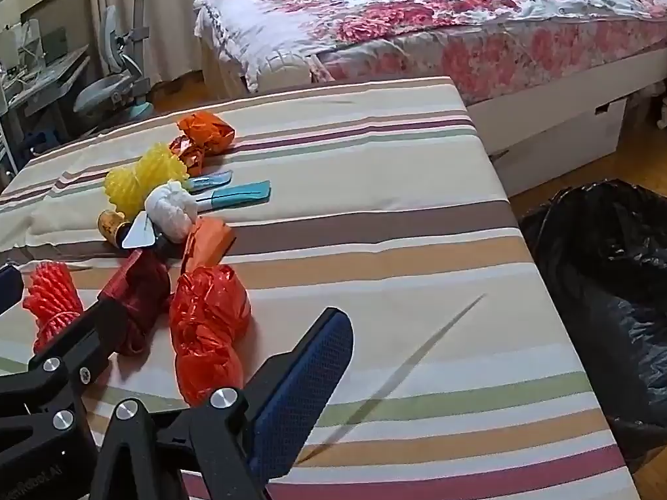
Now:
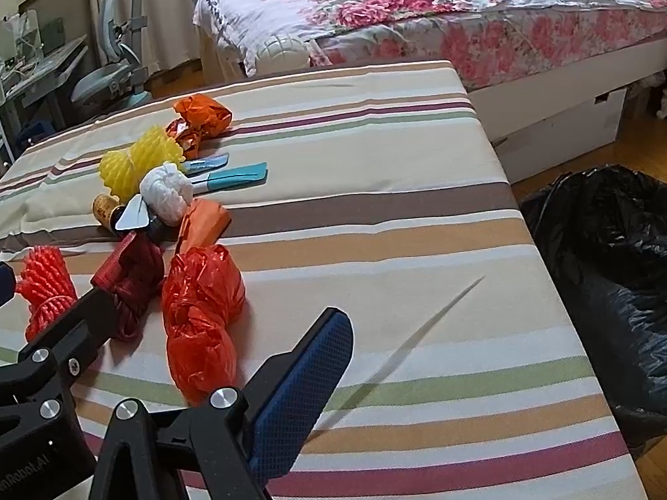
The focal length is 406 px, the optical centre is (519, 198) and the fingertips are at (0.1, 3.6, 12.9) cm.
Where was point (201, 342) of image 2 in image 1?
[210, 360]
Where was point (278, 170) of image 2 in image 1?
[281, 187]
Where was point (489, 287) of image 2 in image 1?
[490, 304]
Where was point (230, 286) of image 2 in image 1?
[236, 304]
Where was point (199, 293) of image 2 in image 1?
[207, 312]
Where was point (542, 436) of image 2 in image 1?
[542, 449]
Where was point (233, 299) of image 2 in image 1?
[240, 317]
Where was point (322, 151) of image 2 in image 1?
[325, 168]
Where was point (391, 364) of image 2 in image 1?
[394, 379]
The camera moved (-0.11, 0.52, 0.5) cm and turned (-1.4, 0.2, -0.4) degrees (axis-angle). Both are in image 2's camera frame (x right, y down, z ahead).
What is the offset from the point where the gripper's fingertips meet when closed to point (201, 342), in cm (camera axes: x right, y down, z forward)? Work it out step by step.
In image 1: (210, 360)
Lens distortion: too large to triangulate
Depth by eye ~ 12.2 cm
Right of the camera ~ -13.2 cm
Down from the camera ~ 6.0 cm
Offset = (right, down, depth) - fingertips = (-13.2, 6.0, 12.2) - (0.1, 3.6, 12.9) = (-13.3, 2.4, -0.7) cm
Would the fingertips close on that exact spot? no
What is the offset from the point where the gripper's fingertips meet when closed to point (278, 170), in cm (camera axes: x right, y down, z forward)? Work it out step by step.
In image 1: (281, 187)
Lens distortion: too large to triangulate
Depth by eye ~ 27.0 cm
Right of the camera ~ -18.4 cm
Down from the camera ~ -2.2 cm
Offset = (right, down, depth) - fingertips = (-18.4, -2.2, 27.0) - (0.1, 3.6, 12.9) = (-18.5, -5.8, 14.1) cm
Would the fingertips close on that exact spot? no
